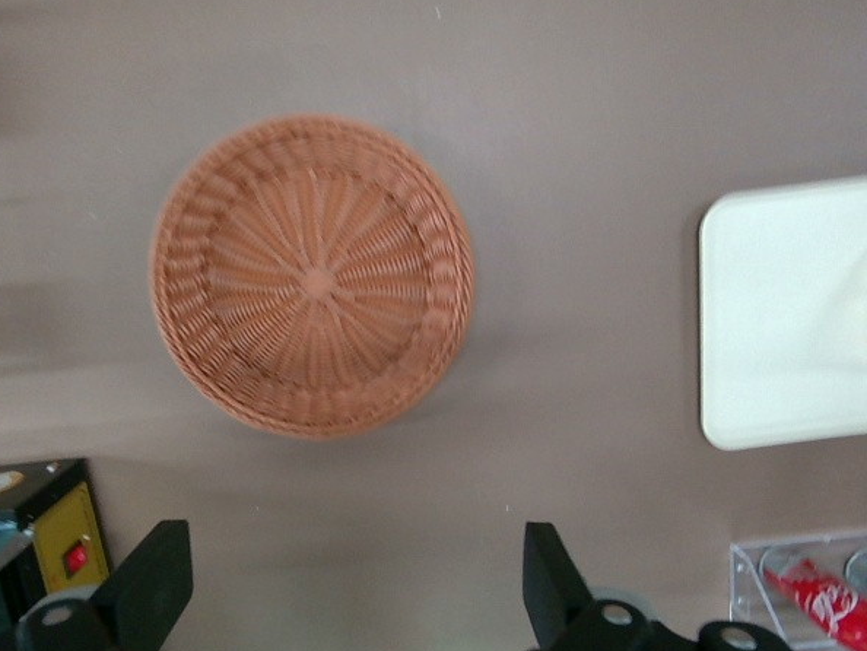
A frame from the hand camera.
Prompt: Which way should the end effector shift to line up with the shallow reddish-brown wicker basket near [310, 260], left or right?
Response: left

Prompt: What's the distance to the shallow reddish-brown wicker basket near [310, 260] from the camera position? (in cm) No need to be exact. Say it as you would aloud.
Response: fifty-five centimetres

